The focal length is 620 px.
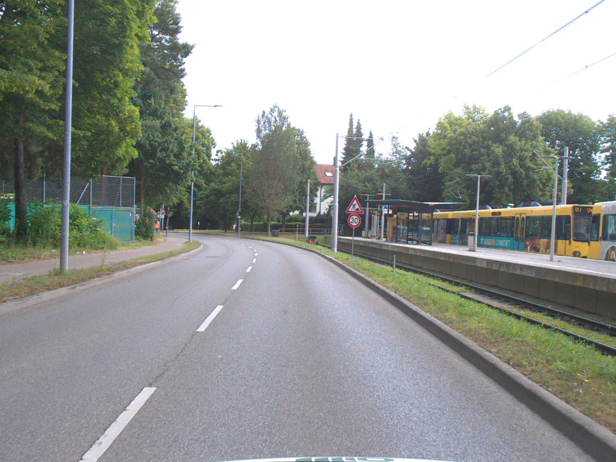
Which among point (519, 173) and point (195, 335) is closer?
point (195, 335)

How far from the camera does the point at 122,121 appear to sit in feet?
67.4

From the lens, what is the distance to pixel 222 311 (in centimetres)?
1107

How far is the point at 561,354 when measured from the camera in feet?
22.5

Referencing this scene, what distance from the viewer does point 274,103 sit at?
7117 cm

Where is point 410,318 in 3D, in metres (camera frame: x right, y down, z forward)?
(1.73, 1.40, 10.46)

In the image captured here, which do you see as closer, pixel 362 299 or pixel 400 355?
pixel 400 355

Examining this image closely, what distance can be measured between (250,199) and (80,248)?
45.9m

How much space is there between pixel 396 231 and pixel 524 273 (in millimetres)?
30828

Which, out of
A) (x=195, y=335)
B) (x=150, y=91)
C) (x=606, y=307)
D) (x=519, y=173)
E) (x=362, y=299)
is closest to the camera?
(x=195, y=335)

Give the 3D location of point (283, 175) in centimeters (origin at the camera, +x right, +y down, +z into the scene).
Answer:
(-279, -596, 7046)

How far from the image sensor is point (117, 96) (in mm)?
19657

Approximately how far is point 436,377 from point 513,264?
630 inches

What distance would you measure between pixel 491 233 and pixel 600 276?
81.9 feet

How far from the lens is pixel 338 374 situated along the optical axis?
650 cm

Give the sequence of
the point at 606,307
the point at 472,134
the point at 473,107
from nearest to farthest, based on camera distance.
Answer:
the point at 606,307 < the point at 472,134 < the point at 473,107

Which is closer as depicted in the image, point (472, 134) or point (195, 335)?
point (195, 335)

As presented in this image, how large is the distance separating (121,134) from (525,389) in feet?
61.5

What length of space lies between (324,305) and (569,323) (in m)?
6.52

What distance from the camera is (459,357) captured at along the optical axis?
7.30 m

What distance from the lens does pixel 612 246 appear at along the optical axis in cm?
2664

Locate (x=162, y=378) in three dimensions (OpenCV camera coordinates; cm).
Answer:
(-145, 140, 622)

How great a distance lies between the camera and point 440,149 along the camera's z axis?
76.3 metres
